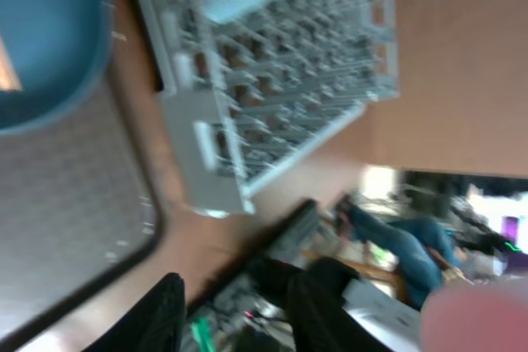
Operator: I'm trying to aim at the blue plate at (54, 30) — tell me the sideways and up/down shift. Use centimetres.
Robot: Left by 15.7 centimetres and up by 6.6 centimetres.
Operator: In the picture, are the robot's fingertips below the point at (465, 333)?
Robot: No.
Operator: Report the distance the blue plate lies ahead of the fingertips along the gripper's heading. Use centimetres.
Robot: About 23.2 centimetres.
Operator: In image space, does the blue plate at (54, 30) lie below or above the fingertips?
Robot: Above.
